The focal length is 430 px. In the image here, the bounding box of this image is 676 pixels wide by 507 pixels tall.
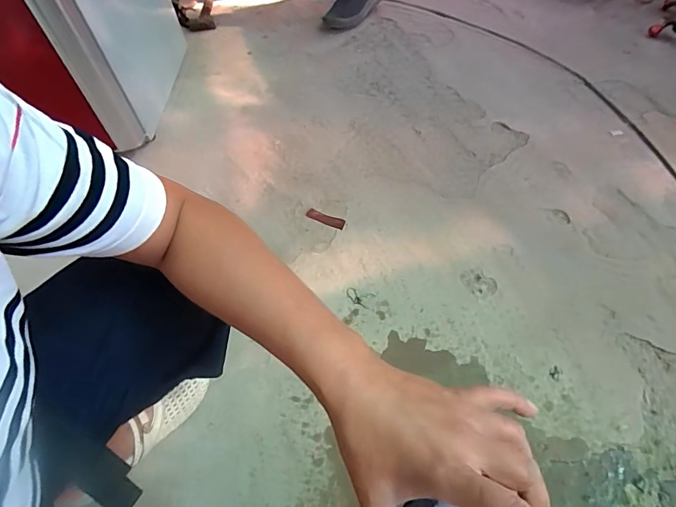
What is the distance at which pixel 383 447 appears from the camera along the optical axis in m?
0.28

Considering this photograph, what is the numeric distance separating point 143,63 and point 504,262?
1.08 m

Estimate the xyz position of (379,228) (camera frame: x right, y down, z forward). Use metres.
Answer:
(0.086, -0.056, 0.900)

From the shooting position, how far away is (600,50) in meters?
1.24

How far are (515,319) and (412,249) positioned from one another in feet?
0.74

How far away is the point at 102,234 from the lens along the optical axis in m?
0.29

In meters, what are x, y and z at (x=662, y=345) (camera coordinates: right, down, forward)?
(0.533, 0.148, 0.734)

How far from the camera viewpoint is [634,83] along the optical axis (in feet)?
3.94

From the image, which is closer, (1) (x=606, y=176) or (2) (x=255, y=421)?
(2) (x=255, y=421)

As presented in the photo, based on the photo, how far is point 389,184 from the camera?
39.01 inches

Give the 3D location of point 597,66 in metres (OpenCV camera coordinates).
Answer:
(0.763, -0.553, 1.238)

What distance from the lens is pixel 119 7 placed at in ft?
3.83

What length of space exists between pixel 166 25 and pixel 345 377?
132.7cm

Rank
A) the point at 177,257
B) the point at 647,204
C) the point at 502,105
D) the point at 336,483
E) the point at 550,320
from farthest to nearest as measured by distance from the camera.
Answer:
the point at 502,105, the point at 647,204, the point at 550,320, the point at 336,483, the point at 177,257

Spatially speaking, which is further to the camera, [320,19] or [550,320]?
[320,19]

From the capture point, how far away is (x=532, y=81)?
4.151 feet

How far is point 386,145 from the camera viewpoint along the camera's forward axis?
43.09 inches

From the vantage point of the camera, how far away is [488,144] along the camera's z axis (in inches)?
41.18

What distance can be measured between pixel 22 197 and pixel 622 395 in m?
0.81

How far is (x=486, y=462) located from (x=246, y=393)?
523 millimetres

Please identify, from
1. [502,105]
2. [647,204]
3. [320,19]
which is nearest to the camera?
[647,204]

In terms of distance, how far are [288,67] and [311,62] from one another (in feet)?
0.27

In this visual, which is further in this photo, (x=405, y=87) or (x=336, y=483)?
(x=405, y=87)
